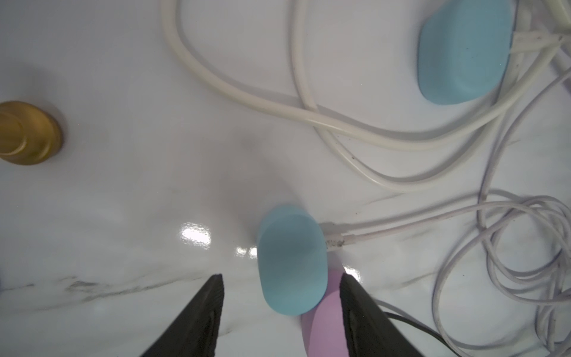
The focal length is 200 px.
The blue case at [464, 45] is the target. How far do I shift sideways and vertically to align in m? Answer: 0.098 right, 0.097 up
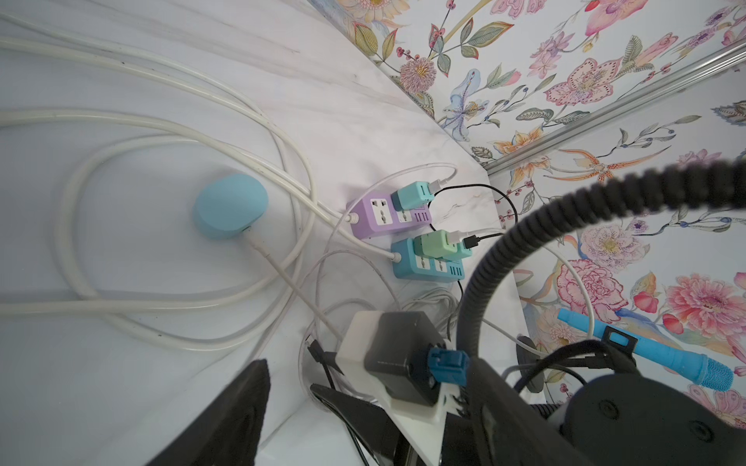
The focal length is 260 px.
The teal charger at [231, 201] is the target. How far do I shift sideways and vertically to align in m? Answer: 0.109 left, 0.011 up
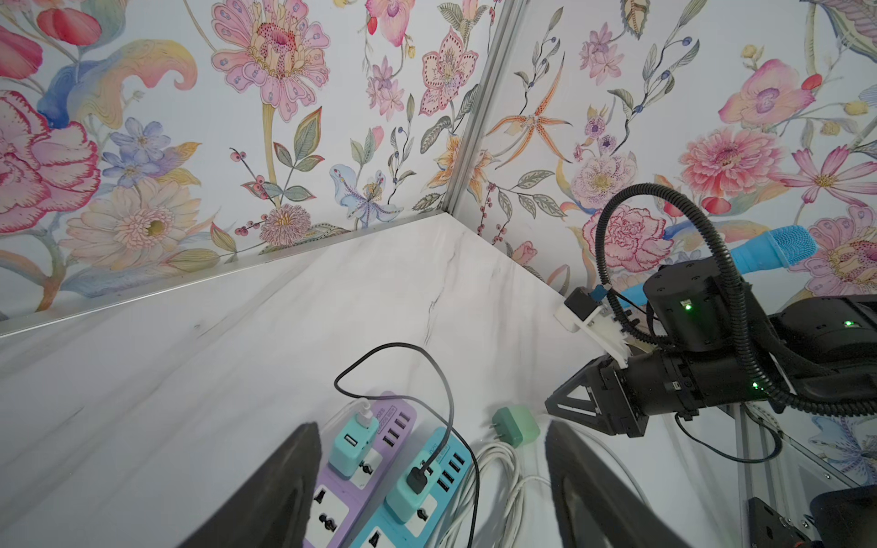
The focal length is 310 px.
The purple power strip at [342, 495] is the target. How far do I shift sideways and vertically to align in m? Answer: 0.082 left, 0.205 down
